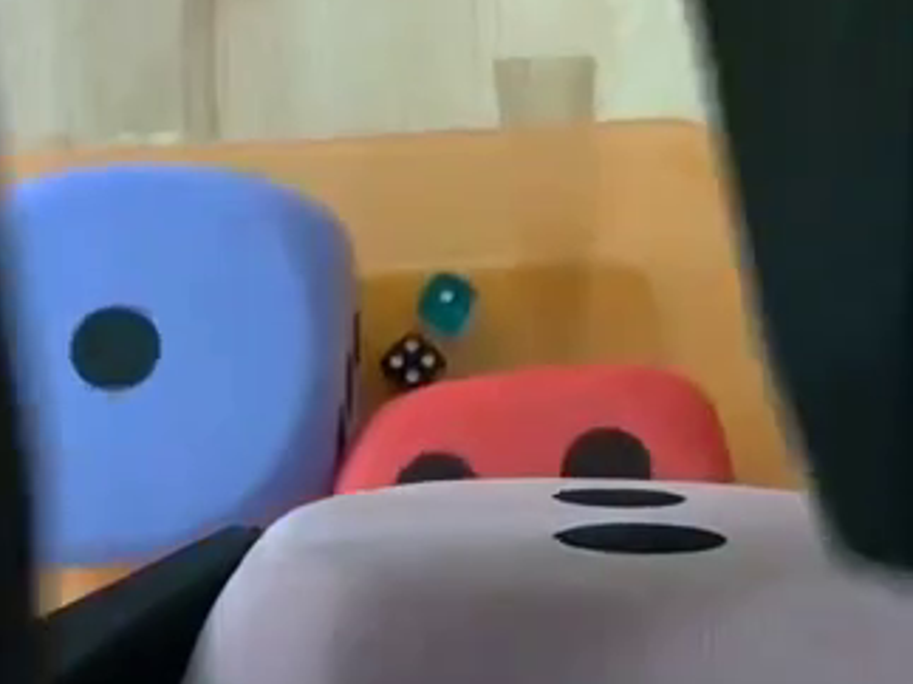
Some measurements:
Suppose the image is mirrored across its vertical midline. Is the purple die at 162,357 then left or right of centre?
right
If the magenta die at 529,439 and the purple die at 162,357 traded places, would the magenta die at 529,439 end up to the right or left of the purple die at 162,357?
left
